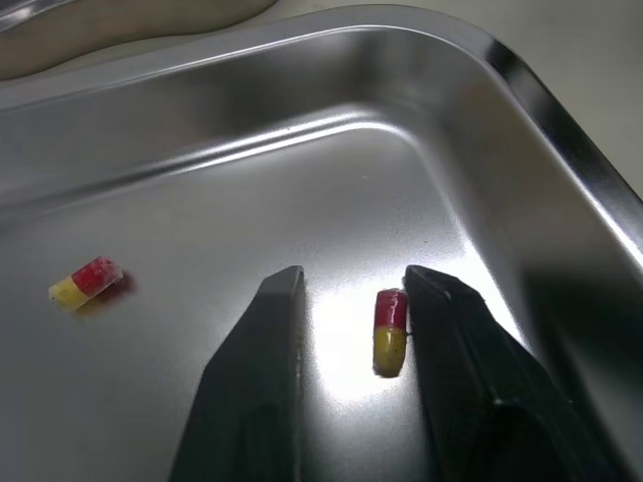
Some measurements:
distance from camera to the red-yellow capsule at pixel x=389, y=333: 94 mm.
